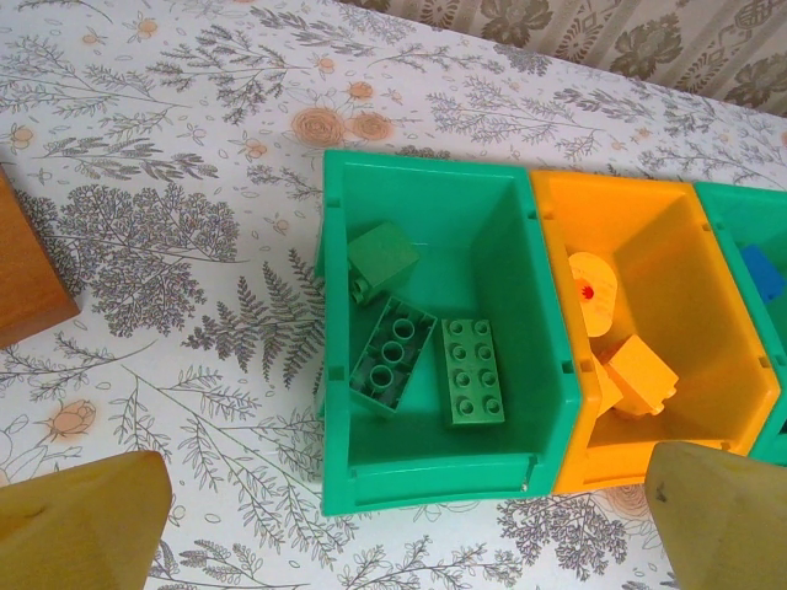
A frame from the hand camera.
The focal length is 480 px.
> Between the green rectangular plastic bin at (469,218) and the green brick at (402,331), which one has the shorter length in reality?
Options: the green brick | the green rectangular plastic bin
the green brick
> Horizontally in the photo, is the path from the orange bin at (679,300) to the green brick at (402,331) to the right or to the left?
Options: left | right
left
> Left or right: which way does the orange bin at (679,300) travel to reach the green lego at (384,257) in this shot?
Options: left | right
left
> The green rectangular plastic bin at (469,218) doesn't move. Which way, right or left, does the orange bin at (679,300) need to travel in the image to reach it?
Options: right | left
left
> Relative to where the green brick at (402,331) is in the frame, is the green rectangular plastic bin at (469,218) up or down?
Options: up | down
up
